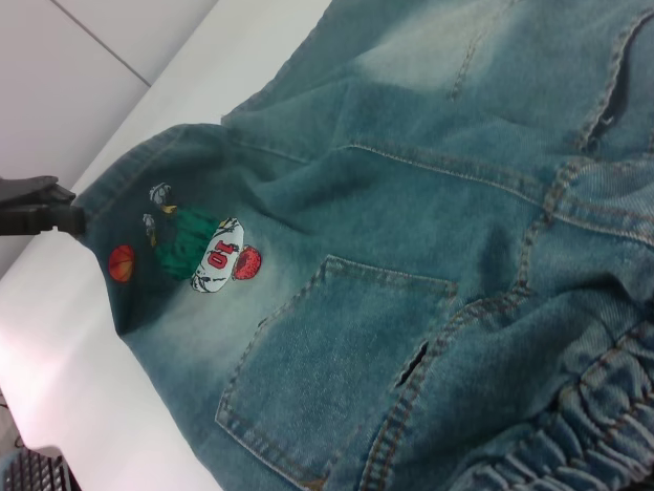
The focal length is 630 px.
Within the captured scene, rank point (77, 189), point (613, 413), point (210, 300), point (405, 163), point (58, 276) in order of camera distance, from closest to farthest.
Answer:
point (613, 413) < point (405, 163) < point (210, 300) < point (58, 276) < point (77, 189)

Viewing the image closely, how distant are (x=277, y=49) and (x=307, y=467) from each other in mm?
480

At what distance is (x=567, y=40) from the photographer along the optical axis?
0.331 m

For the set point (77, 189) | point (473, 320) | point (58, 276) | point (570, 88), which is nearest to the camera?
point (473, 320)

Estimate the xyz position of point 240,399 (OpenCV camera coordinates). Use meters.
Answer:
(-0.048, 0.085, 0.354)

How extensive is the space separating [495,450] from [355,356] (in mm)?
98

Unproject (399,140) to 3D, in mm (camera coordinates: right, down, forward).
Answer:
(42, -61, 369)

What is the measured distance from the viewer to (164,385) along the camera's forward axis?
418mm

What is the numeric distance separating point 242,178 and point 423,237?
206 millimetres

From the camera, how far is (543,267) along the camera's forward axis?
0.871ft

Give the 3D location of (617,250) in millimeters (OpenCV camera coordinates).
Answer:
(109, 2, 239)

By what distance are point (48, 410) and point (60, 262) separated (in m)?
0.240

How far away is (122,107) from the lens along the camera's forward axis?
911mm

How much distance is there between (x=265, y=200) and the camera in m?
0.446

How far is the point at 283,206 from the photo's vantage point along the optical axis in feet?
1.415

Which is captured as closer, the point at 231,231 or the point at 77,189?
the point at 231,231

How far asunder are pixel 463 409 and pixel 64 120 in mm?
788

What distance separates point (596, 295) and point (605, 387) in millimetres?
36

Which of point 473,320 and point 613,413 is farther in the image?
point 473,320

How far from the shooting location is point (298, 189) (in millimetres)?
418

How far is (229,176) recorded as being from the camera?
0.518 meters

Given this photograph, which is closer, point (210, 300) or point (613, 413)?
point (613, 413)

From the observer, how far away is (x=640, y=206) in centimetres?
23.5
